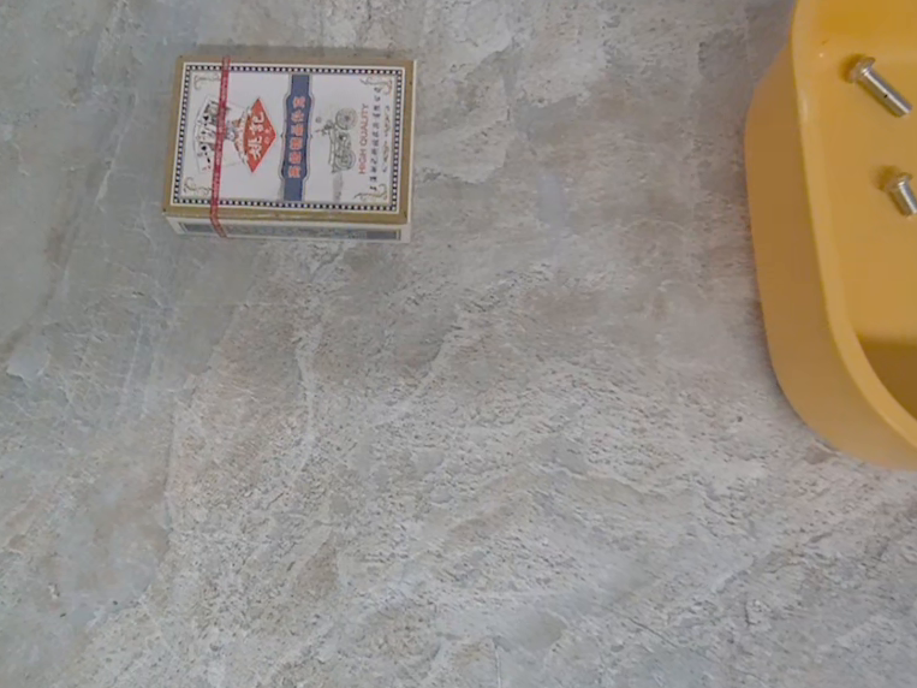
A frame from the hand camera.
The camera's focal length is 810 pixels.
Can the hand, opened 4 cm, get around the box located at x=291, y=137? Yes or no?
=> no
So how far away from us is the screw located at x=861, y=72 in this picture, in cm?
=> The camera is 28.1 cm from the screw located at x=861, y=72.
